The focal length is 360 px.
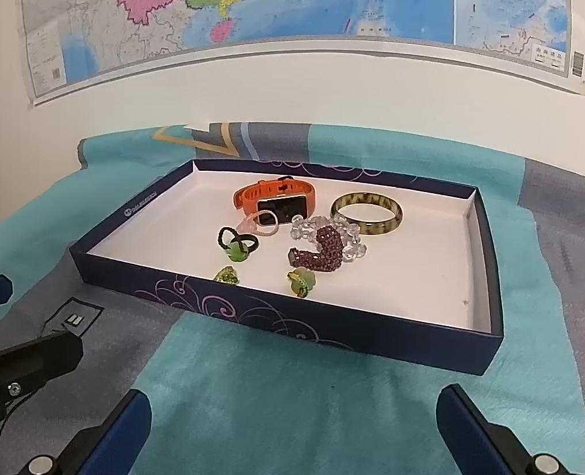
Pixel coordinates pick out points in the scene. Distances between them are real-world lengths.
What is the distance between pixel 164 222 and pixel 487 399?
0.30m

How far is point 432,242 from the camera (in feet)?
0.88

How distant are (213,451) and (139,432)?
6.1 cm

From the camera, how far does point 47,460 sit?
55 mm

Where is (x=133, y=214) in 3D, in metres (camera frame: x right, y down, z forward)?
(-0.146, -0.025, 0.302)

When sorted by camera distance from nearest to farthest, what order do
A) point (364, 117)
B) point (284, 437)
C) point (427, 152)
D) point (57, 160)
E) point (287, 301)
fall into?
point (284, 437), point (287, 301), point (427, 152), point (364, 117), point (57, 160)

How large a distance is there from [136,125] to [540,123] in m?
0.57

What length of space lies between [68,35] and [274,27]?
0.41 meters

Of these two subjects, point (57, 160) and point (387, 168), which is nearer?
point (387, 168)

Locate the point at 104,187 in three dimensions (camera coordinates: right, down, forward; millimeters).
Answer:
(-257, -78, 436)

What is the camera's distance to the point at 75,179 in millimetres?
490

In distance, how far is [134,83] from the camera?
1.578ft

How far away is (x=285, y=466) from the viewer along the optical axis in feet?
0.42

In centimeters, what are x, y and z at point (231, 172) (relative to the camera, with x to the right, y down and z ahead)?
(-6.4, -7.0, 37.0)

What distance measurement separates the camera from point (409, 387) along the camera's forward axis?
0.16 meters

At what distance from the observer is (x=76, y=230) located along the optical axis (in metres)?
0.33

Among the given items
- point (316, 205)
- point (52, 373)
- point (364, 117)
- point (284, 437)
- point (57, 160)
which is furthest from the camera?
point (57, 160)

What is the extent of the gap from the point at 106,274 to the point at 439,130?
0.36 m

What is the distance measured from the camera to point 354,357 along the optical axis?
17.8 centimetres

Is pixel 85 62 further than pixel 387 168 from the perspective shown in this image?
Yes

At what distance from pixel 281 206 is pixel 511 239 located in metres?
0.20

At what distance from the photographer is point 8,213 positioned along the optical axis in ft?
2.83
